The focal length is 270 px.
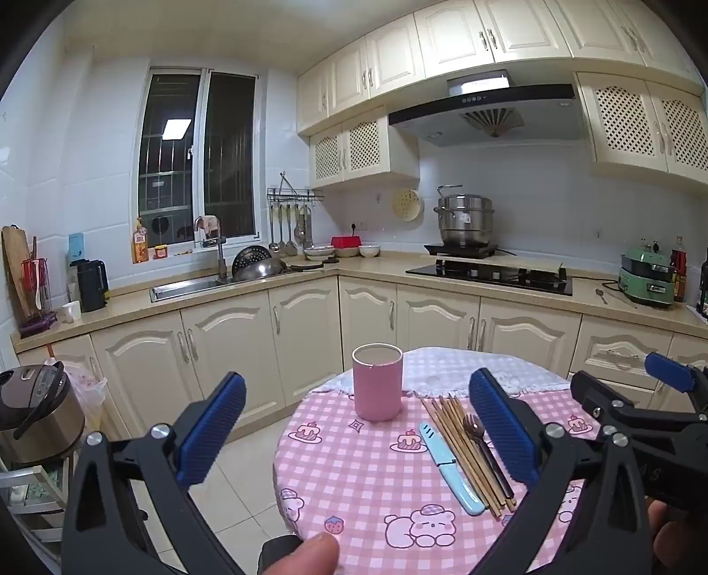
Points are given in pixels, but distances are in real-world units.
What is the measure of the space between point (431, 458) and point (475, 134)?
5.028ft

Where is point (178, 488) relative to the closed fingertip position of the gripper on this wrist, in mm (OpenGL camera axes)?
(-45, -13, 86)

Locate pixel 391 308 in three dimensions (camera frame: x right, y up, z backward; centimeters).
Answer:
(16.6, -5.8, -128.8)

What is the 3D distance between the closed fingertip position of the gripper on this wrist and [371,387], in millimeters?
289

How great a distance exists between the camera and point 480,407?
99 millimetres

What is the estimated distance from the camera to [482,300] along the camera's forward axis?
0.955 meters

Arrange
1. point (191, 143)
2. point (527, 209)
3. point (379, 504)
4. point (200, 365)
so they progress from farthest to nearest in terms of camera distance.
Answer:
1. point (191, 143)
2. point (527, 209)
3. point (200, 365)
4. point (379, 504)

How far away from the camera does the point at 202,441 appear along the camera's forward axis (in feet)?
0.232

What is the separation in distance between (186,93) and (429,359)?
2086mm

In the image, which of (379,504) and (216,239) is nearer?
(379,504)

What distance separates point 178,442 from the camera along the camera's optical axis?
0.204 ft

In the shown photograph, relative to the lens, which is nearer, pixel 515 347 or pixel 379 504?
pixel 379 504

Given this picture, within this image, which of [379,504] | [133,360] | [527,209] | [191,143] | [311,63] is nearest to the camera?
[379,504]

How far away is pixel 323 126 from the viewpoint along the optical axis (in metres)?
1.647

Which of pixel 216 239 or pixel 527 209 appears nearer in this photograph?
pixel 527 209

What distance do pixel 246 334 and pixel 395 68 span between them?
1.575 metres

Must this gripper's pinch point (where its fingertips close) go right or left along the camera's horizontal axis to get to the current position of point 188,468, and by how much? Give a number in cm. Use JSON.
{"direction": "left", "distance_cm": 5.1}

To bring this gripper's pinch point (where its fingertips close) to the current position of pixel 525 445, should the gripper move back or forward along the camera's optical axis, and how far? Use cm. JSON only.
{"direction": "back", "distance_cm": 6.7}

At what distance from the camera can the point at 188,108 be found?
4.019 feet

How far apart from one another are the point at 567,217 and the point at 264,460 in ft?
6.327

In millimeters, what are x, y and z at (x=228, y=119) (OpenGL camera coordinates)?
(-892, 1228, -1448)

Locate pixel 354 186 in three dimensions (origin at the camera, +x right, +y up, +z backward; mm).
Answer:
(-20, 814, -1919)

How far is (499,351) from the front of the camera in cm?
93.3

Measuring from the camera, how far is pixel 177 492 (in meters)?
0.043

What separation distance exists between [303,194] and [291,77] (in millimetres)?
1026

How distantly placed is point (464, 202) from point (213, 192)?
1512 millimetres

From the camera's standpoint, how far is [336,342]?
62.96 inches
